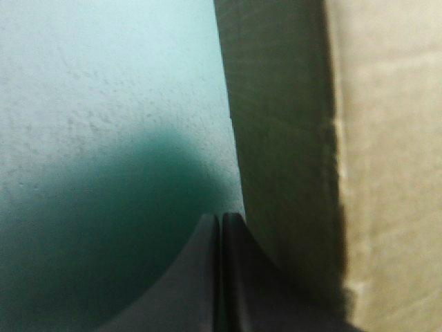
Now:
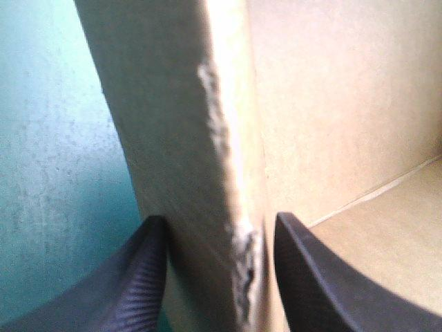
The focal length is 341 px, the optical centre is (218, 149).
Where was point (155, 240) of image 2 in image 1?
on the gripper
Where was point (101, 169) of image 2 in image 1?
[79, 177]
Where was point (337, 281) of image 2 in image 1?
on the gripper
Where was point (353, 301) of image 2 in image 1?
on the gripper
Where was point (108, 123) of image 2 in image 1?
[77, 126]
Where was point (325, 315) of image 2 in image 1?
on the gripper
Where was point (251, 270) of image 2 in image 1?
moved
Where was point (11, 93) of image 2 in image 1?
out of view
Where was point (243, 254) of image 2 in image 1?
moved
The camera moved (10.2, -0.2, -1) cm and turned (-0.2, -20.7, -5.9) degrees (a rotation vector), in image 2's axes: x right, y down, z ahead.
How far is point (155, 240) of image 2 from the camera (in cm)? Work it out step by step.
Same point in image 1: it moves with the camera, so can't triangulate
Estimated depth ≈ 9.8 cm
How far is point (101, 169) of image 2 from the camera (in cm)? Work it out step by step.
Same point in image 1: (79, 177)
Lens distortion: small
Without the rotation = (79, 177) rotated by (0.2, 20.7, 5.9) degrees = (207, 166)
Shift in x = 207 - 101 = 106 px
Pixels from centre = 207 - 218 = -11 px
Depth = (focal length × move right - pixels from centre × move ahead) / shift = (341 × 10.2 - (-11) × (-1)) / 106 = (3478.2 - 11) / 106 = 3467.2 / 106 = 32.7 cm
